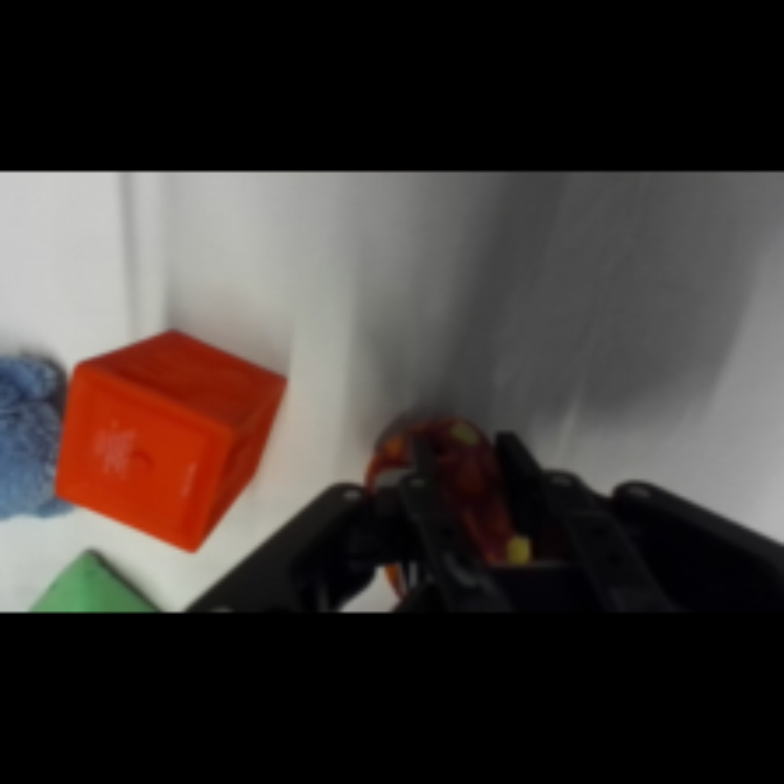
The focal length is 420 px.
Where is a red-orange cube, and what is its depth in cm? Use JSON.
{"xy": [166, 439], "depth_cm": 13.9}
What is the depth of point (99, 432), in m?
0.14
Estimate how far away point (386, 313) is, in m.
0.17
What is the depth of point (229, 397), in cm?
15.0
